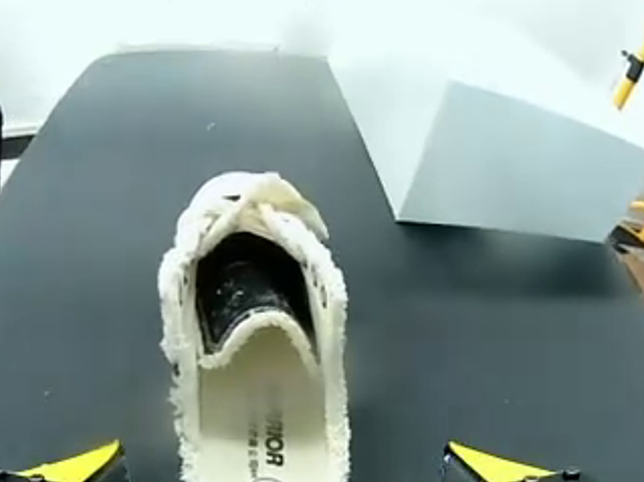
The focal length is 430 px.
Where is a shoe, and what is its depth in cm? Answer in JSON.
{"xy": [249, 279], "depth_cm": 21.8}
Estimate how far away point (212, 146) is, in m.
0.399
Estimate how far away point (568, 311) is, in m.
0.330
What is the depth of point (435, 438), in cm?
24.7
